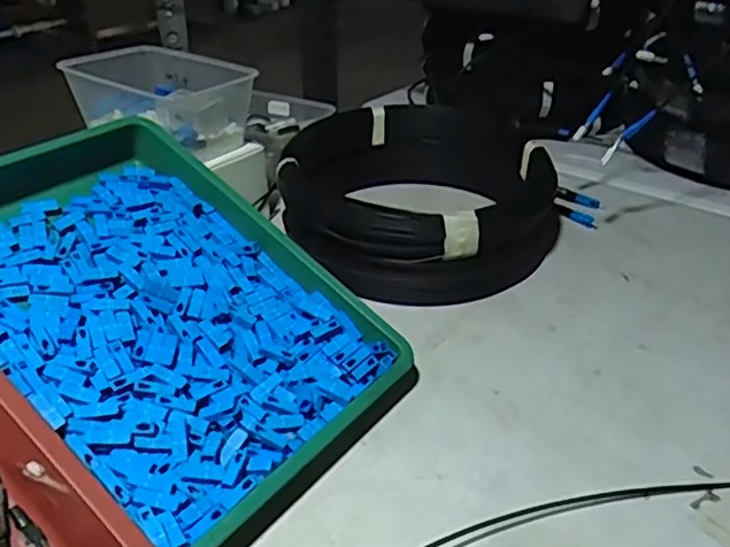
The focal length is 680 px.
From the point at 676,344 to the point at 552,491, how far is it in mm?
197

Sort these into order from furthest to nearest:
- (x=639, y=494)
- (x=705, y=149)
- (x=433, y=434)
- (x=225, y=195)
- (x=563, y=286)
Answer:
(x=705, y=149) > (x=563, y=286) > (x=225, y=195) > (x=433, y=434) > (x=639, y=494)

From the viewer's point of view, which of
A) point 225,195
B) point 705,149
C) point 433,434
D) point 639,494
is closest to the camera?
point 639,494

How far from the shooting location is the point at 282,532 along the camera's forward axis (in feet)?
1.330

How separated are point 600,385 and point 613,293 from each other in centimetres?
12.3

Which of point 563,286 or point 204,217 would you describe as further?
point 563,286

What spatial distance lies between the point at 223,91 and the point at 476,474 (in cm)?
44.0

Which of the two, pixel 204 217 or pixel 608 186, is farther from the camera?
pixel 608 186

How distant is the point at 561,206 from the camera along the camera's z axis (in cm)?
73.1

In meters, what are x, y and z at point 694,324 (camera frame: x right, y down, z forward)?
(0.278, 0.043, 0.564)

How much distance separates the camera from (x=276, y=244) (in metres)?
0.531

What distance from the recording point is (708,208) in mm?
755

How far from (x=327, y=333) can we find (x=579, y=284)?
25.8 cm

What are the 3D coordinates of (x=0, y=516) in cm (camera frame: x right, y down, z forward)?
(-19.7, 13.2, 37.1)

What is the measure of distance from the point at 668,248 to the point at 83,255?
0.529 metres

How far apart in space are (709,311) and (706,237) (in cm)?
13.9

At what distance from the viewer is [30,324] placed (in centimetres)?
44.5

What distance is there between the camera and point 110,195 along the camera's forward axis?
541mm

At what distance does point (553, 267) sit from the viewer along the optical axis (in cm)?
63.9

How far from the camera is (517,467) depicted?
17.32 inches

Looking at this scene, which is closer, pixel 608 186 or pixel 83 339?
pixel 83 339

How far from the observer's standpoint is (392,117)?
755mm

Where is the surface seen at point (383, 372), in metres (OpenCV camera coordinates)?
(0.013, 0.071, 0.484)
